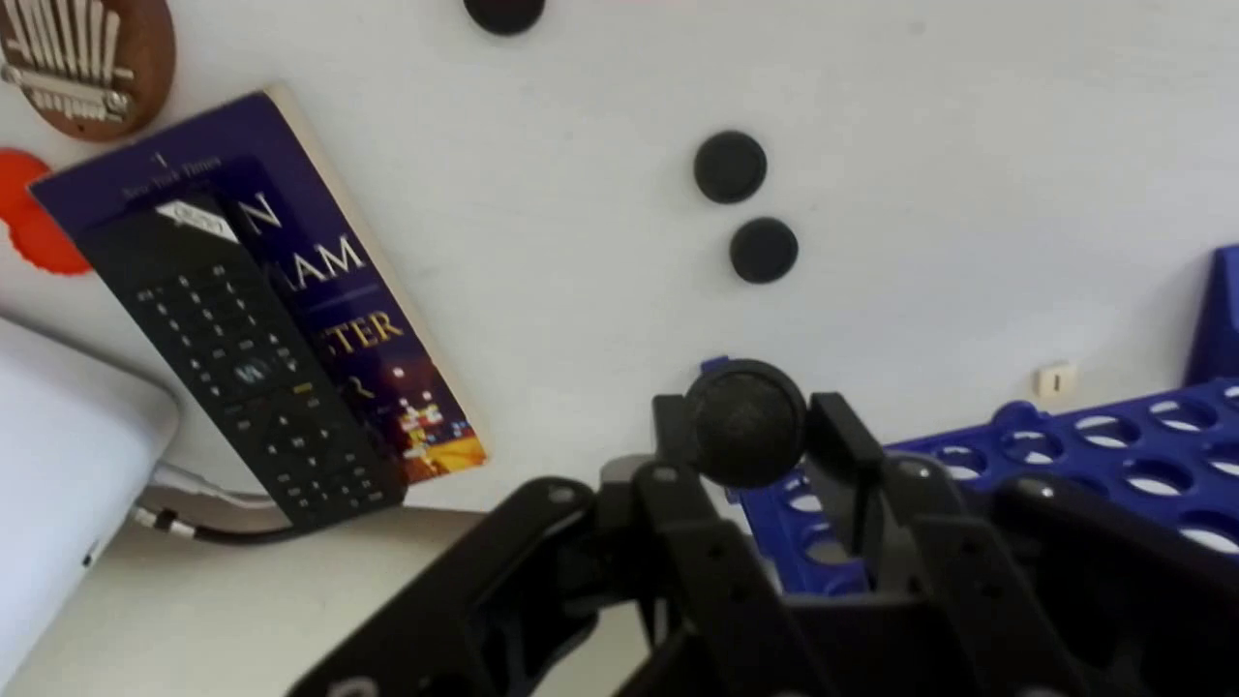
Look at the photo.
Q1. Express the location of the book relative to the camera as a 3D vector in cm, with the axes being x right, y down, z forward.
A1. -14.2, -7.4, 26.4

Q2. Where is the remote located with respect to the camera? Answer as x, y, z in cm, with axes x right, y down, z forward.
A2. -16.5, -3.2, 26.0

